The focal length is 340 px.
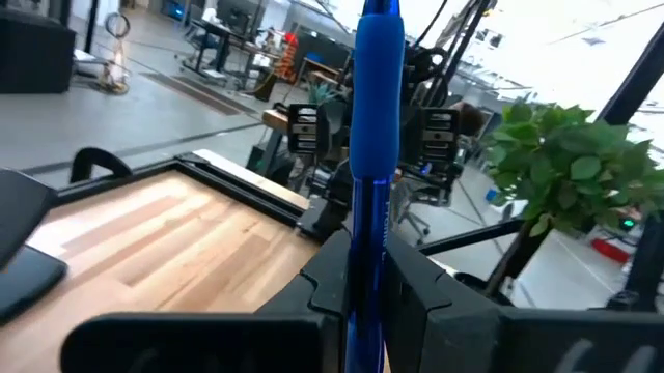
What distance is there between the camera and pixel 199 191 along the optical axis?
28.60 inches

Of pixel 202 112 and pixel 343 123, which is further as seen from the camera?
pixel 202 112

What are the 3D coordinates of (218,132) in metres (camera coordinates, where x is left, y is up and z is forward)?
(1.392, 0.688, 4.031)

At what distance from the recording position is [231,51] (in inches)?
232.76

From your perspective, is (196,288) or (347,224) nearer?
(196,288)

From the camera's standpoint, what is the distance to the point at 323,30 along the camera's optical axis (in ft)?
17.471

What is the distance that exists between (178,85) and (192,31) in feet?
5.115

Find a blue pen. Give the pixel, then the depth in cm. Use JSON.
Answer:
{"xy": [374, 146], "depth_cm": 8.2}

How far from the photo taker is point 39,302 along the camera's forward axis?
1.181ft

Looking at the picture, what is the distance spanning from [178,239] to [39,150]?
2.459 metres

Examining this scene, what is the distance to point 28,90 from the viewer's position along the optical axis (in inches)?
113.78

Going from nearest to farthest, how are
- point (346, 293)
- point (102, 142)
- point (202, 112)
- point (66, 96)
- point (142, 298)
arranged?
point (346, 293), point (142, 298), point (102, 142), point (66, 96), point (202, 112)

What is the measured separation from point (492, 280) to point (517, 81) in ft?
15.930

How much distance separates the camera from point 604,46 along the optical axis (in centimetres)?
408.5

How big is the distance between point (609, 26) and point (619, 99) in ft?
15.947

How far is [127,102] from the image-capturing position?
12.221ft

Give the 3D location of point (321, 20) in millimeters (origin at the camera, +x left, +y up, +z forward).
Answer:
(208, 2673, 5282)

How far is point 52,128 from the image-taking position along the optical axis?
2.566 m
